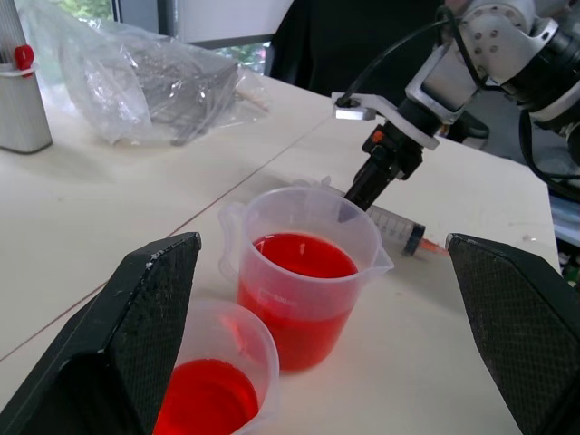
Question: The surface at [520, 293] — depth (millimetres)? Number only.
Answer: 69

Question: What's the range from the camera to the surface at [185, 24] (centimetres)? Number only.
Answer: 97.6

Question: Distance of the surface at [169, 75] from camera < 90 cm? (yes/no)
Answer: Yes

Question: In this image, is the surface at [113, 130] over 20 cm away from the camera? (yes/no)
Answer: Yes

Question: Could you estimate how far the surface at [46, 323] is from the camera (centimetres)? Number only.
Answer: 24.8

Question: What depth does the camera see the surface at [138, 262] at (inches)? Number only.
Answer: 2.9

